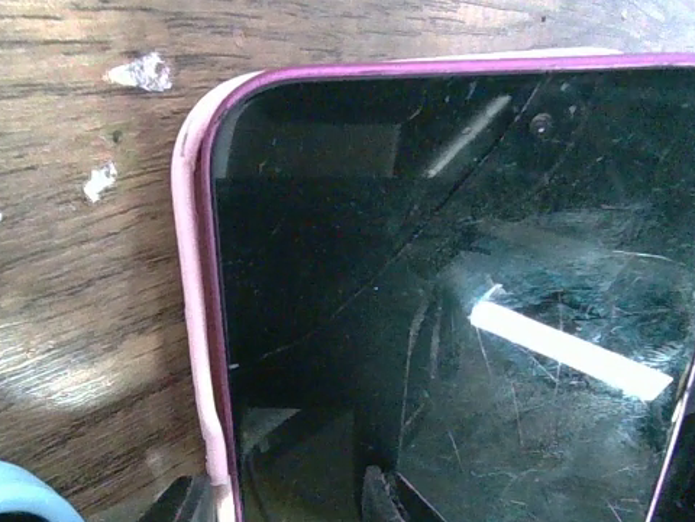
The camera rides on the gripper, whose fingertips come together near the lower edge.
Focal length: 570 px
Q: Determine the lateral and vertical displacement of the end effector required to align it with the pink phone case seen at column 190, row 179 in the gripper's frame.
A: Move 1.4 centimeters left and 5.3 centimeters up.
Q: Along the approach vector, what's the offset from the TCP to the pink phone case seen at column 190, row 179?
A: The pink phone case seen at column 190, row 179: 1.1 centimeters.
